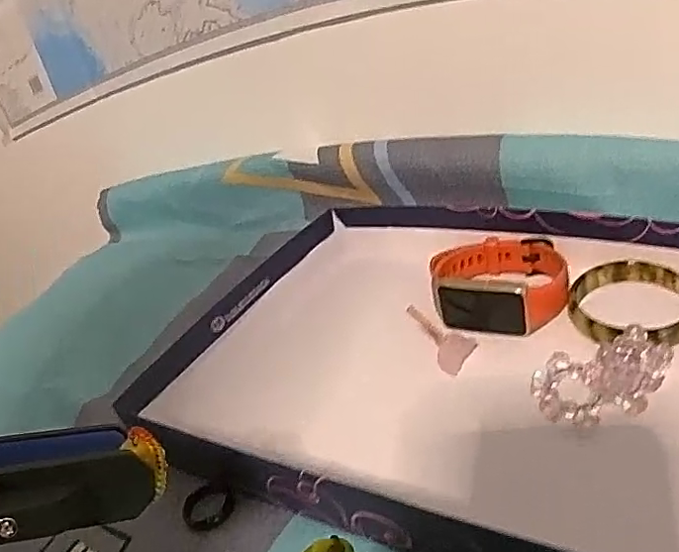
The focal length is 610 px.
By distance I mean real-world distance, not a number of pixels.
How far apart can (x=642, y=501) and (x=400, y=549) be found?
8.3 centimetres

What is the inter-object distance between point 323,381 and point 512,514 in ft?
0.383

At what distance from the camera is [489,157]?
0.374 meters

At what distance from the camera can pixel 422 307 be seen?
0.999 ft

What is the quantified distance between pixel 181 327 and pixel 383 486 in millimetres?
199

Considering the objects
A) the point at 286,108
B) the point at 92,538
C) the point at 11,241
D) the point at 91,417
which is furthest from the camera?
the point at 11,241

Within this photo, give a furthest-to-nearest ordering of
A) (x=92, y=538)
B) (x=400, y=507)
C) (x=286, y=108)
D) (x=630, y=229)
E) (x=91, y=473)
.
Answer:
1. (x=286, y=108)
2. (x=630, y=229)
3. (x=92, y=538)
4. (x=400, y=507)
5. (x=91, y=473)

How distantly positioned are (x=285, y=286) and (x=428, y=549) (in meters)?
0.193

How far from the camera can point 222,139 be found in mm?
521

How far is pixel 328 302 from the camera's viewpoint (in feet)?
1.086

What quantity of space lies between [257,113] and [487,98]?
19.2cm

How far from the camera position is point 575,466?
0.193 meters

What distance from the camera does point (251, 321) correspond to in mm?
317

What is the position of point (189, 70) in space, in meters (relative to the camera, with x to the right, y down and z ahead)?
(-0.125, -0.183, 0.498)

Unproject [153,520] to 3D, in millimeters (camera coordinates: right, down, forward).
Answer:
(-78, 99, 230)

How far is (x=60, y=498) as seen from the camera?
126mm

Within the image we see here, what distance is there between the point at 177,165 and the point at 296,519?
43.6cm

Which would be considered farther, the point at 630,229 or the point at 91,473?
the point at 630,229

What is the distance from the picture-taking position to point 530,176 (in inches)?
14.21

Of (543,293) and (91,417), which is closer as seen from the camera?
(543,293)

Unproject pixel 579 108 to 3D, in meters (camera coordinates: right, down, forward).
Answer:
(0.142, -0.109, 0.343)

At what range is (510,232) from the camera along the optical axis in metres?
0.313

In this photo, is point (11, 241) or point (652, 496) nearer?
point (652, 496)
